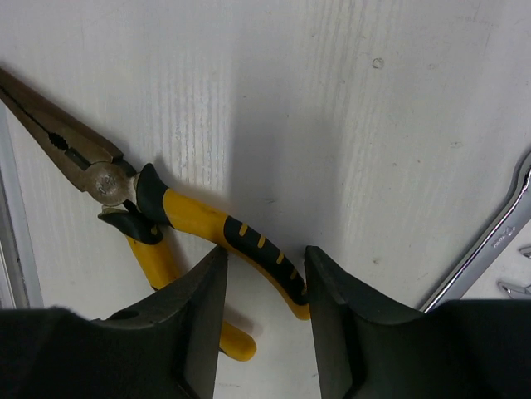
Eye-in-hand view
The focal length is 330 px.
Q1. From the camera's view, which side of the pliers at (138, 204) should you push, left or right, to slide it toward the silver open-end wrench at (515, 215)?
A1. left

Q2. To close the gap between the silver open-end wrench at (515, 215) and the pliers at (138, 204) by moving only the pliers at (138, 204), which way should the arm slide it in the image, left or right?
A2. right

